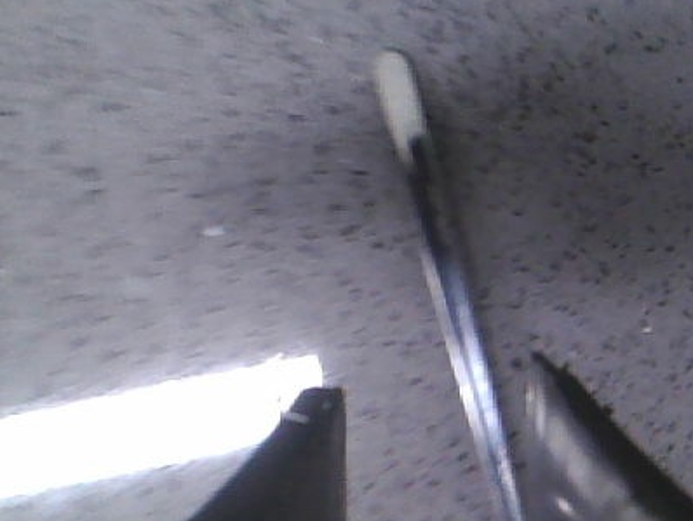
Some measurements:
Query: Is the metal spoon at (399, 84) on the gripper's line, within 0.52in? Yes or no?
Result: No.
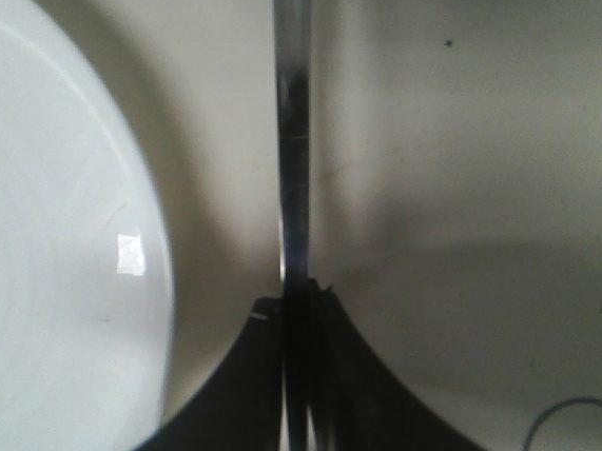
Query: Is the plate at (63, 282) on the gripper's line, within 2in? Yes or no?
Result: No.
